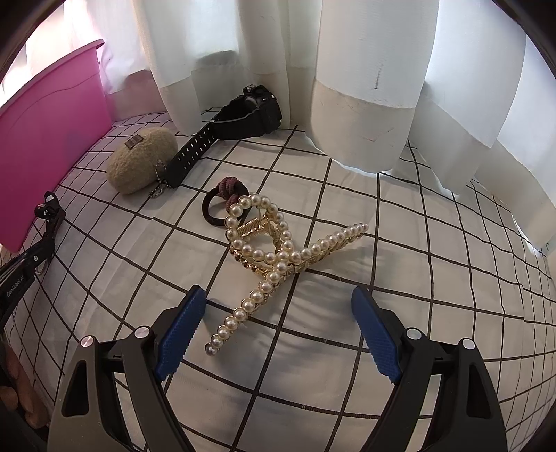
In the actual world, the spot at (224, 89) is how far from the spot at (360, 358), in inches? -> 13.0 in
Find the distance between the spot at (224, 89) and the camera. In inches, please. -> 9.5 in
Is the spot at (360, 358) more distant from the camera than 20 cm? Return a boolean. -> false
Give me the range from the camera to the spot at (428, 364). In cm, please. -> 5.0 cm
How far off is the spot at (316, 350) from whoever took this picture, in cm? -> 10.1 cm
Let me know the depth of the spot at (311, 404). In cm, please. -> 8.4 cm
